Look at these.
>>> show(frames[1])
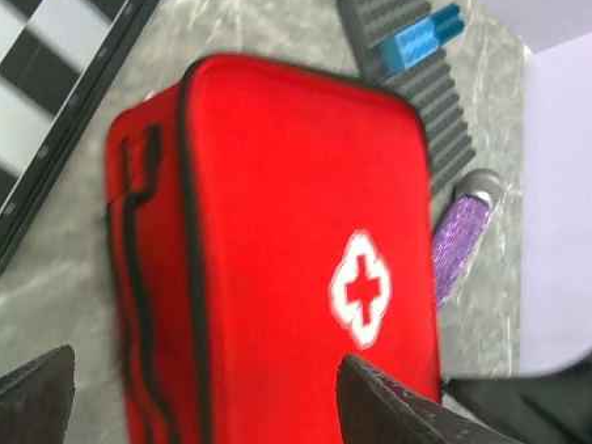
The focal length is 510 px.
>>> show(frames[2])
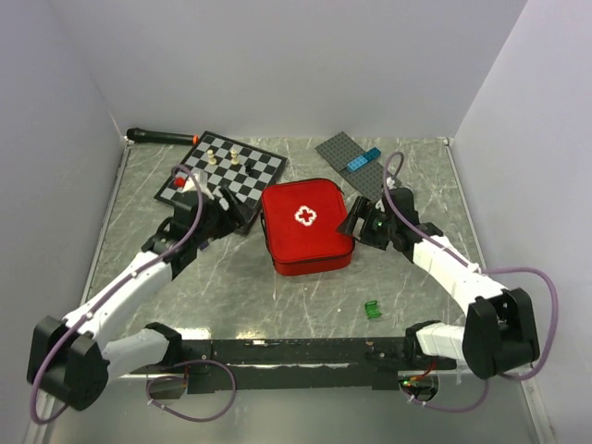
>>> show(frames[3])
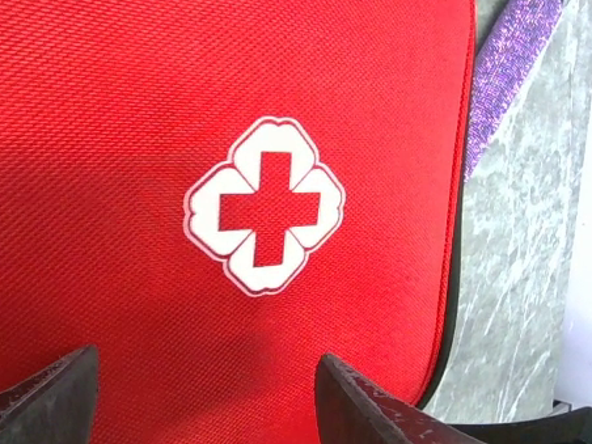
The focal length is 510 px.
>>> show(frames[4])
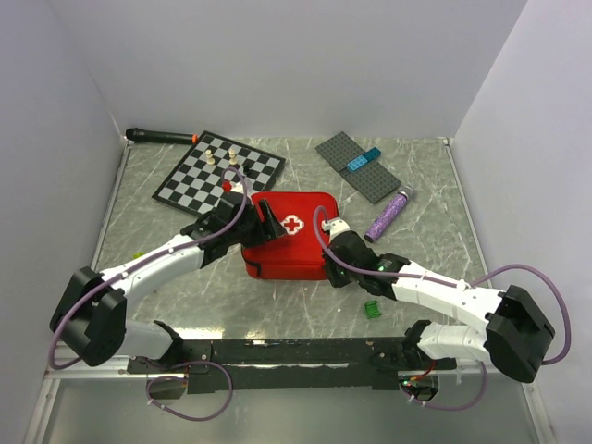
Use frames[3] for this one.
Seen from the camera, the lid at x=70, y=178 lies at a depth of 13.2 cm.
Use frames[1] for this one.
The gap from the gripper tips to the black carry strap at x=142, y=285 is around 13.4 cm.
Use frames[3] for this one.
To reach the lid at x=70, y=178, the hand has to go left.
